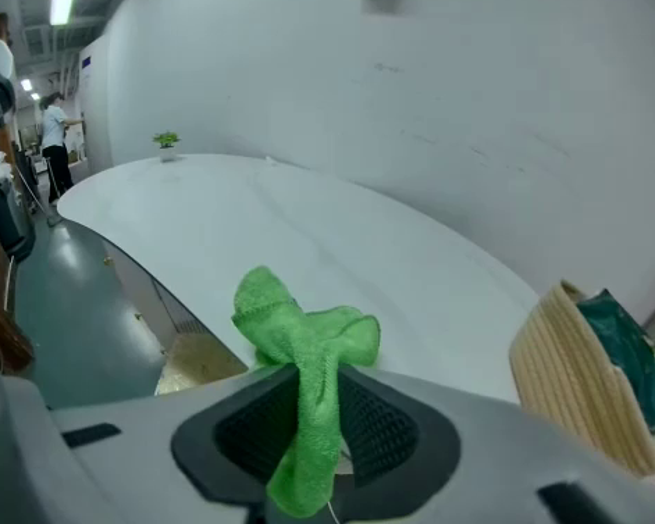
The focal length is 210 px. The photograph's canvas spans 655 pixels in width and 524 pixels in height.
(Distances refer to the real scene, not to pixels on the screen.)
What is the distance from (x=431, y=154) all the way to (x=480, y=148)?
114mm

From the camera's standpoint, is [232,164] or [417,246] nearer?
[417,246]

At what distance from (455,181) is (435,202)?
70mm

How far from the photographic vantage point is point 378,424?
0.230 ft

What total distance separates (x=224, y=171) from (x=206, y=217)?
27.8cm

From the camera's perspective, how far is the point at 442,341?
187mm

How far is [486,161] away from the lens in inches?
15.22

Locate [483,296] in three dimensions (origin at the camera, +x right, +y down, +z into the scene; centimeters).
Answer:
(22.4, 5.0, 26.1)

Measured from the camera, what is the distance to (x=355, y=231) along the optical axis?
33.3cm

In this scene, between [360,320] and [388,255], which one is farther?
[388,255]

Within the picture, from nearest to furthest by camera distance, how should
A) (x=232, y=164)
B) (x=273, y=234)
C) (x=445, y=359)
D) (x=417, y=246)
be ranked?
1. (x=445, y=359)
2. (x=273, y=234)
3. (x=417, y=246)
4. (x=232, y=164)

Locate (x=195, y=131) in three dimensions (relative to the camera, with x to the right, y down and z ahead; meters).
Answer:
(-0.623, -0.628, 0.790)

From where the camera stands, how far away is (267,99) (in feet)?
1.86

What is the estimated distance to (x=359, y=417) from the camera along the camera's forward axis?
0.273 feet

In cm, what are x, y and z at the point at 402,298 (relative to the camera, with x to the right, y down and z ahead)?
(8.5, 4.1, 22.7)

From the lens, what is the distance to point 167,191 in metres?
0.35

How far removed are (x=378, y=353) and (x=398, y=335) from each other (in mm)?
31

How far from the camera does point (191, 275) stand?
7.54 inches

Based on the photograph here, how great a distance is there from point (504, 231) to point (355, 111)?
0.48m

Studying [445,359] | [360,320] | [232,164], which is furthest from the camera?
[232,164]

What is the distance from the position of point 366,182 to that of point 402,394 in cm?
55.8

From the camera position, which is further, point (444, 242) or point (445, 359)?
point (444, 242)

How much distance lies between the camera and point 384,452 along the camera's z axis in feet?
0.20
